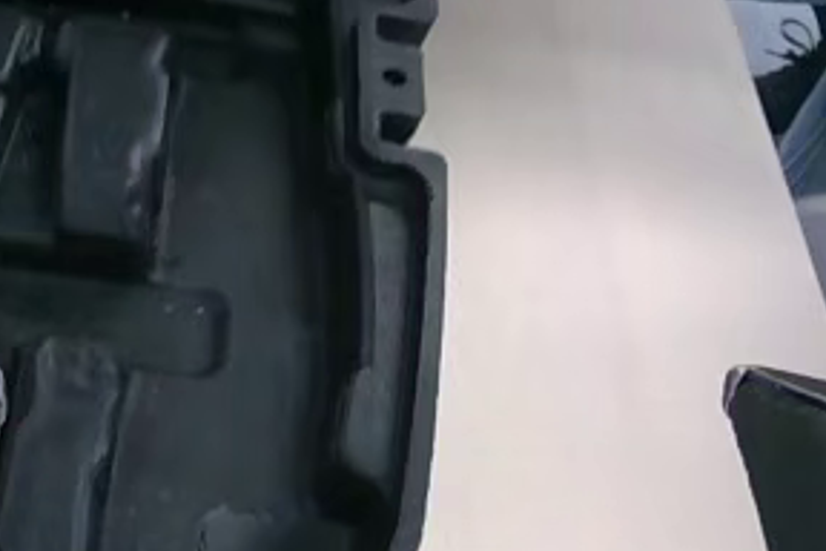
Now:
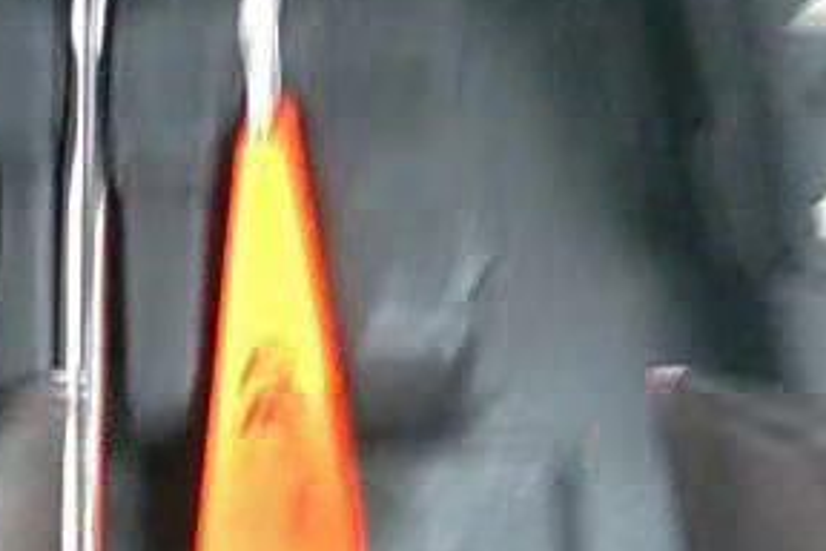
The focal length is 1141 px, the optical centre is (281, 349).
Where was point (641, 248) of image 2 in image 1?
[294, 198]
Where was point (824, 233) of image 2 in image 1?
[386, 166]
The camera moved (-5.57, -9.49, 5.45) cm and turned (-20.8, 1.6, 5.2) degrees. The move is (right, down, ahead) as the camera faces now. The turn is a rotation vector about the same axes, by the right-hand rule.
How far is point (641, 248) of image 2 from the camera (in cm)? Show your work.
Match in image 1: (294, 198)
Lens distortion: small
Without the rotation = (294, 198) rotated by (20.8, -1.6, -5.2) degrees = (225, -265)
Shift in y = -265 − 248 = -513 px
Pixels from centre = -265 − 349 = -614 px
Depth = (focal length × move down − pixels from centre × move ahead) ÷ shift = (1141 × (-9.49) − (-614) × 5.45) ÷ (-513) = (-10828.09 − (-3346.3)) ÷ (-513) = -7481.79 ÷ (-513) = 14.6 cm
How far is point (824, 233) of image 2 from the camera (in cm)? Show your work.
Match in image 1: (386, 166)
Lens distortion: small
Without the rotation = (386, 166) rotated by (20.8, -1.6, -5.2) degrees = (326, -315)
Shift in y = -315 − 233 = -548 px
Pixels from centre = -315 − 349 = -664 px
Depth = (focal length × move down − pixels from centre × move ahead) ÷ shift = (1141 × (-9.49) − (-664) × 5.45) ÷ (-548) = (-10828.09 − (-3618.8)) ÷ (-548) = -7209.29 ÷ (-548) = 13.2 cm
